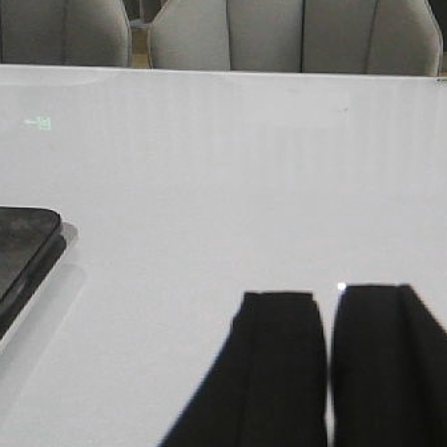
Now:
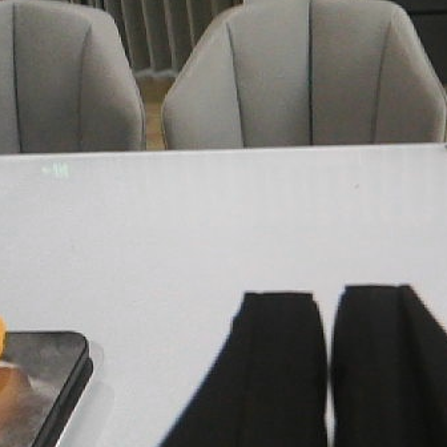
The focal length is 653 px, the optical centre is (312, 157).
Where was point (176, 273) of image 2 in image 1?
[156, 173]
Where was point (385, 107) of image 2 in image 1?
[378, 44]
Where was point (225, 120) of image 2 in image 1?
[214, 49]
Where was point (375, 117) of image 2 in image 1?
[368, 55]
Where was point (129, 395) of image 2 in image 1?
[102, 276]
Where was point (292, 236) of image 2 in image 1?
[277, 148]
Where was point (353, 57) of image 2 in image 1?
out of view
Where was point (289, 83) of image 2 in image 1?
[281, 15]
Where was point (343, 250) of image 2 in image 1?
[329, 163]
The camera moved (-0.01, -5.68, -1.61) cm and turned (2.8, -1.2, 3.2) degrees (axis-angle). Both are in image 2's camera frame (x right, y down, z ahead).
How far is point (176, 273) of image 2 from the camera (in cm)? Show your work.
Same point in image 1: (156, 173)
Lens distortion: small
With the camera's turn undone = (156, 173) rotated by (-2.8, 1.2, -3.2) degrees = (172, 213)
Disparity in y = 213 - 273 = -60 px
Pixels from centre = 213 - 157 = 56 px
Depth = (focal length · move down - pixels from centre · move ahead) / disparity = (653 · (-5.68) - 56 · (-1.61)) / (-60) = (-3709.04 - (-90.16)) / (-60) = -3618.88 / (-60) = 60.3 cm
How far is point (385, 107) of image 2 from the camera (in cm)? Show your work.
Same point in image 1: (378, 44)
Lens distortion: small
With the camera's turn undone = (378, 44) rotated by (-2.8, 1.2, -3.2) degrees = (386, 73)
Disparity in y = 73 - 107 = -34 px
Pixels from centre = 73 - 157 = -84 px
Depth = (focal length · move down - pixels from centre · move ahead) / disparity = (653 · (-5.68) - (-84) · (-1.61)) / (-34) = (-3709.04 - 135.24) / (-34) = -3844.28 / (-34) = 113.1 cm
